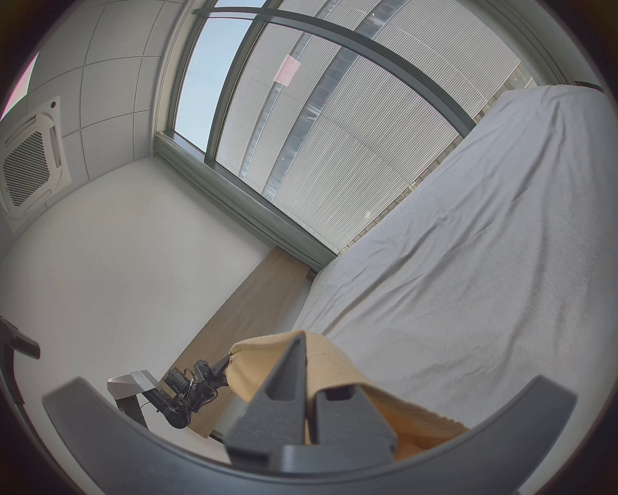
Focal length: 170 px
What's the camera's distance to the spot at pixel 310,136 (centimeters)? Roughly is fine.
107 cm

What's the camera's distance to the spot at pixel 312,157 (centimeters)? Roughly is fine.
115 cm

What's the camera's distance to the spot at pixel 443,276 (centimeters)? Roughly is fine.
35 cm

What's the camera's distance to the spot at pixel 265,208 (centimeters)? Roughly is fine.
138 cm

